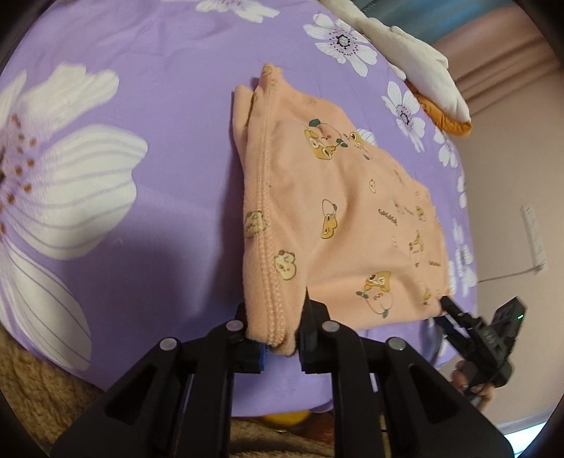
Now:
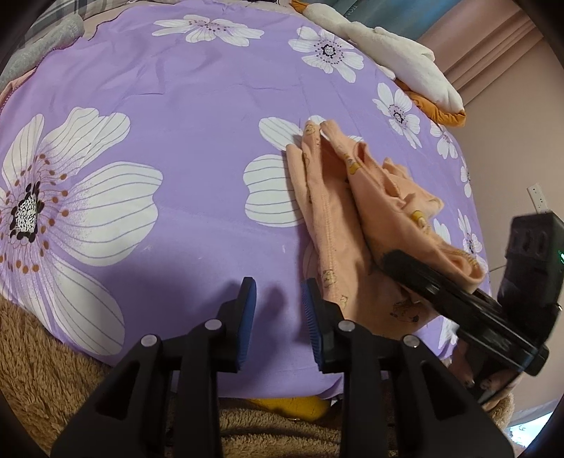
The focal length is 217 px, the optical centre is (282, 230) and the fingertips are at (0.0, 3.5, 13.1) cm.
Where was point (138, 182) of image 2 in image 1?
[117, 152]
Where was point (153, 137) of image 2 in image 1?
[143, 100]
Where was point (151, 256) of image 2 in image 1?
[122, 251]
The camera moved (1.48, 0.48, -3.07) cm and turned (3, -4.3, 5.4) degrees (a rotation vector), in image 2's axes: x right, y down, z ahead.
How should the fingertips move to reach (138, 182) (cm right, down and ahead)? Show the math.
Match in image 1: (117, 152)
Lens distortion: too large to triangulate
Depth by eye ≈ 13.1 cm
Right of the camera ≈ -10.6 cm
Down from the camera ≈ -3.5 cm
From the fingertips = (right, down, depth) − fingertips = (-10.6, -3.5, 13.1) − (0.0, 3.5, 13.1) = (-10.6, -7.0, 0.0) cm
Is that point where the fingertips would close? no
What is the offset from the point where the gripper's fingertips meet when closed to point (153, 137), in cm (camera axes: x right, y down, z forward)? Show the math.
Match in image 1: (143, 100)
Lens distortion: too large to triangulate
Depth by eye ≈ 15.1 cm
Right of the camera ≈ -11.2 cm
Down from the camera ≈ -8.1 cm
From the fingertips = (right, down, depth) − fingertips = (-11.2, -8.1, 15.1) − (0.0, 3.5, 13.1) = (-11.2, -11.6, 2.0) cm
Is that point where the fingertips would close? no
